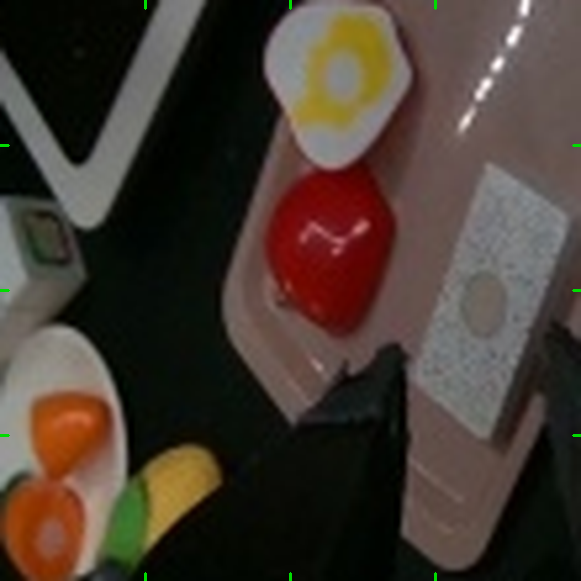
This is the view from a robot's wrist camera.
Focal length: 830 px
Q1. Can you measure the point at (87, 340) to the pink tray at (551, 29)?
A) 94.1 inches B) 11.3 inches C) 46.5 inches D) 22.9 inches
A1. B) 11.3 inches

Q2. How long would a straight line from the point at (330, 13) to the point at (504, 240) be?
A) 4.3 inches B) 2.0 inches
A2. A) 4.3 inches

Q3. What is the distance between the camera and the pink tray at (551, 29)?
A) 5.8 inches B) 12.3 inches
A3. B) 12.3 inches

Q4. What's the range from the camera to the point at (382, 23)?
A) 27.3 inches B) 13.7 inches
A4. B) 13.7 inches

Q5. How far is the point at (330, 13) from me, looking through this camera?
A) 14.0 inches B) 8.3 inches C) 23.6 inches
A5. A) 14.0 inches

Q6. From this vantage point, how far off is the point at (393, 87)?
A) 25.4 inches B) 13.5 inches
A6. B) 13.5 inches

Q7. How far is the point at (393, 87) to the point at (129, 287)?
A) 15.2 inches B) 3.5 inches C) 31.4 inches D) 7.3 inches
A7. D) 7.3 inches

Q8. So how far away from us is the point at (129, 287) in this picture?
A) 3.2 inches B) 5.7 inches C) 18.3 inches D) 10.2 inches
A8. C) 18.3 inches

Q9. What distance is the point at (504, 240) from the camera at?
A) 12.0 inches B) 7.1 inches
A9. A) 12.0 inches

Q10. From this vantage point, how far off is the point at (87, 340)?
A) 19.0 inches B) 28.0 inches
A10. A) 19.0 inches

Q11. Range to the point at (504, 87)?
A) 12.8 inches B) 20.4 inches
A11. A) 12.8 inches

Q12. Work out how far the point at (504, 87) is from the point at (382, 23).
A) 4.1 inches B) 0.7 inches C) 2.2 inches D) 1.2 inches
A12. C) 2.2 inches

